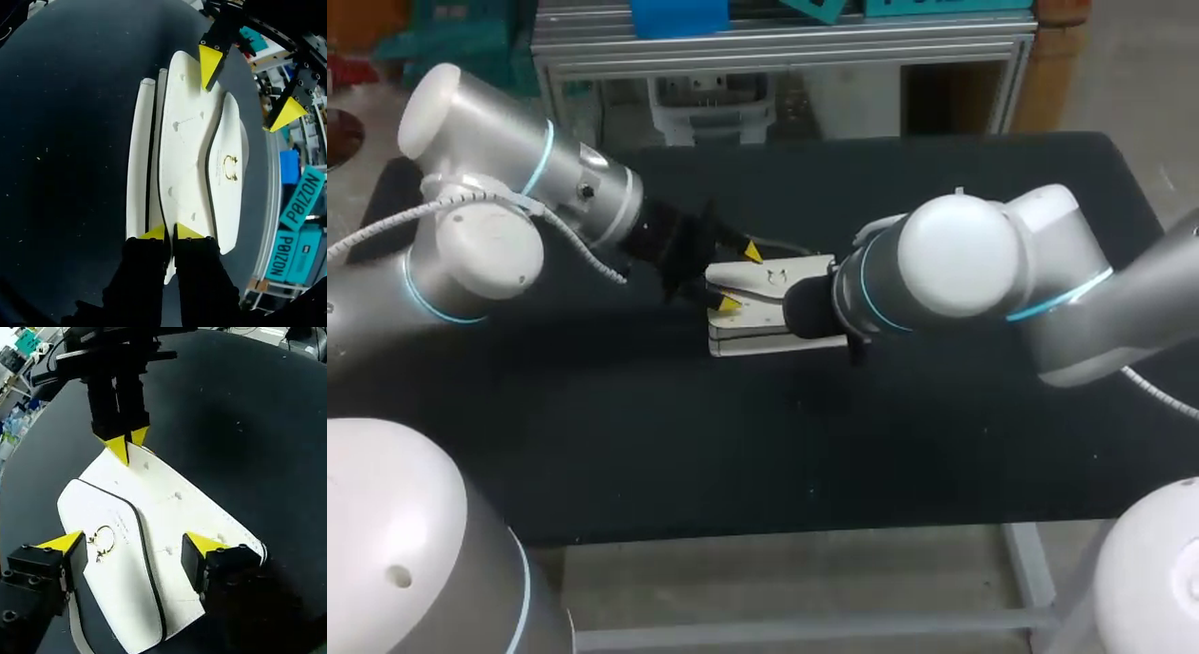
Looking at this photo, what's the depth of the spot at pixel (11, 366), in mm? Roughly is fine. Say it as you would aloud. two thousand six hundred millimetres
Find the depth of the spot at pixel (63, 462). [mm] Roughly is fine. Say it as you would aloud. three hundred fifty-four millimetres
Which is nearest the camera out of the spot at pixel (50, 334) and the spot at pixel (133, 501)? the spot at pixel (133, 501)
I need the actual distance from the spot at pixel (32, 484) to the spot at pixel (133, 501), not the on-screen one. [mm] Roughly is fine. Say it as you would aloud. three hundred forty-nine millimetres
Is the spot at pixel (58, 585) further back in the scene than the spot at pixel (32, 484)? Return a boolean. false
